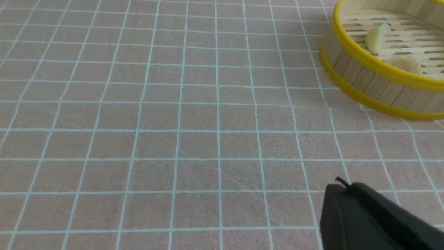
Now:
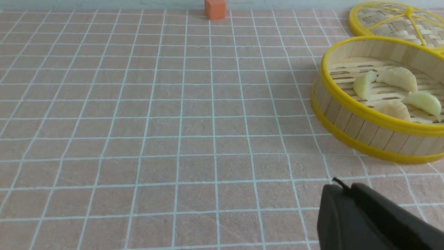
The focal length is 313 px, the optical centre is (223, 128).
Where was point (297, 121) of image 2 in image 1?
[304, 73]
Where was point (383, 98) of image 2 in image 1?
[395, 53]
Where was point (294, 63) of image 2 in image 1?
[304, 13]
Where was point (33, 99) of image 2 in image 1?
[29, 40]
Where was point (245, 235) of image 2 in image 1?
[246, 183]
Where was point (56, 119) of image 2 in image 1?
[53, 62]
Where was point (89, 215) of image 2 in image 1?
[89, 157]
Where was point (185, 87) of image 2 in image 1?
[188, 34]
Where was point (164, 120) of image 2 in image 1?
[166, 67]
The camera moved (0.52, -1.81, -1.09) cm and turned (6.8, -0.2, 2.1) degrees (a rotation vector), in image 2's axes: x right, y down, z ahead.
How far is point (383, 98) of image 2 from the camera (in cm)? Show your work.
In image 1: (395, 53)
Lens distortion: small
Corrected for the turn = (395, 53) rotated by (-6.8, 0.2, -2.1) degrees = (390, 85)
Parallax in y = 85 - 98 = -13 px
Pixels from centre = 85 - 128 = -43 px
Depth = (focal length * move down - pixels from centre * move ahead) / parallax = (313 * (-1.81) - (-43) * (-1.09)) / (-13) = (-566.53 - 46.87) / (-13) = -613.4 / (-13) = 47.2 cm
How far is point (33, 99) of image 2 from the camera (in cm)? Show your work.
In image 1: (29, 40)
Lens distortion: small
Corrected for the turn = (29, 40) rotated by (-6.8, 0.2, -2.1) degrees = (33, 86)
Parallax in y = 86 - 99 = -13 px
Pixels from centre = 86 - 128 = -42 px
Depth = (focal length * move down - pixels from centre * move ahead) / parallax = (313 * (-1.81) - (-42) * (-1.09)) / (-13) = (-566.53 - 45.78) / (-13) = -612.31 / (-13) = 47.1 cm
